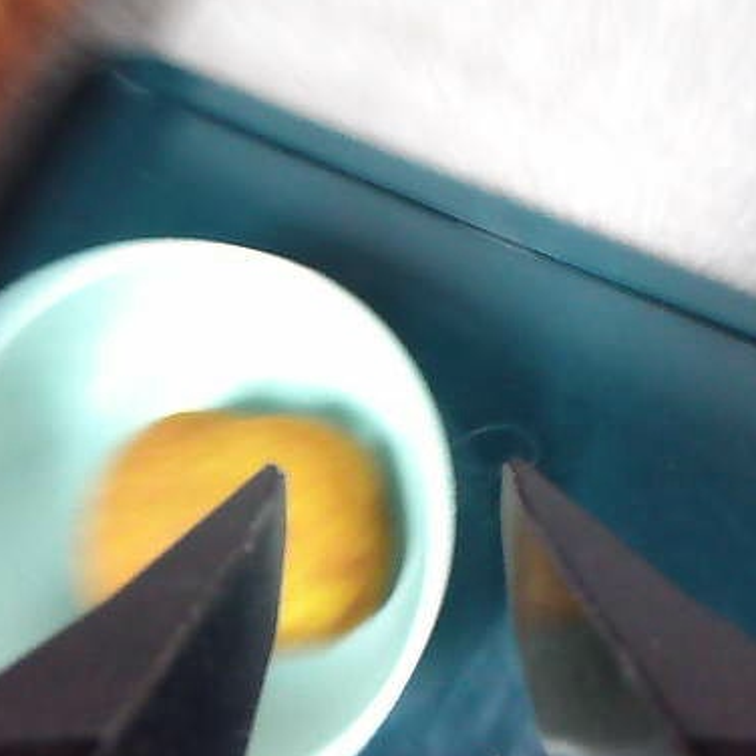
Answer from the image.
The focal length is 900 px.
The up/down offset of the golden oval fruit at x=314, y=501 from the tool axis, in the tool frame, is 4.5 cm down.
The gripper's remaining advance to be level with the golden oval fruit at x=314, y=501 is 6.2 cm.
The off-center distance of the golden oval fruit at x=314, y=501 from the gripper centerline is 1.7 cm to the left.
